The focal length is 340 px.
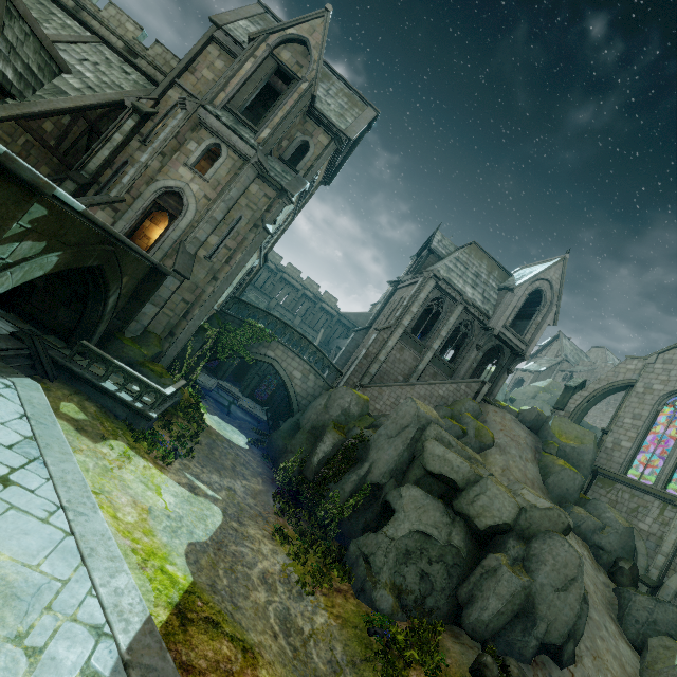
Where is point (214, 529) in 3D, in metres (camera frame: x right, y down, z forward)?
(-4.22, 6.48, 11.48)

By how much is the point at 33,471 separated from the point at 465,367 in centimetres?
2767

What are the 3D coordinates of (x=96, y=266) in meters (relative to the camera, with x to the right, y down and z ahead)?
(-7.68, -2.30, 10.76)

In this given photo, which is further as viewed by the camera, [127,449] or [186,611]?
[127,449]

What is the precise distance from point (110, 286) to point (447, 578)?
1696cm

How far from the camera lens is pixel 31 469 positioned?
6.95 metres

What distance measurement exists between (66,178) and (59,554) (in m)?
18.7

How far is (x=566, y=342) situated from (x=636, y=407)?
145 feet

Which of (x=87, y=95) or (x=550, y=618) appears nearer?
(x=550, y=618)

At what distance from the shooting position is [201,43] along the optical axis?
62.6ft

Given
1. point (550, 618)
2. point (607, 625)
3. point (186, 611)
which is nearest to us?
point (186, 611)

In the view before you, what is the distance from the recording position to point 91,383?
41.5 ft

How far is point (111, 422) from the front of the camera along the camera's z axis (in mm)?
12453

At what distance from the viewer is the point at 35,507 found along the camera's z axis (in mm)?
6207

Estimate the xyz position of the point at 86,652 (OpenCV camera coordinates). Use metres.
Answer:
(-3.46, 4.31, 4.65)

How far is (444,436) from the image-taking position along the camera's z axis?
16734mm

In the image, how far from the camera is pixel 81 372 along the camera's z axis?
12609 millimetres

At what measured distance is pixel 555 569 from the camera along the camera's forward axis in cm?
1230

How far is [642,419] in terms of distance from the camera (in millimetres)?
23078

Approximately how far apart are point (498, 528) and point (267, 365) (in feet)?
96.1

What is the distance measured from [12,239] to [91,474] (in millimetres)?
6452

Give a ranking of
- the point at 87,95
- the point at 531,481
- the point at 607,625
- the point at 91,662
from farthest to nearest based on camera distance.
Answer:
1. the point at 531,481
2. the point at 87,95
3. the point at 607,625
4. the point at 91,662

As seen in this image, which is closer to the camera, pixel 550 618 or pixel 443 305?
pixel 550 618
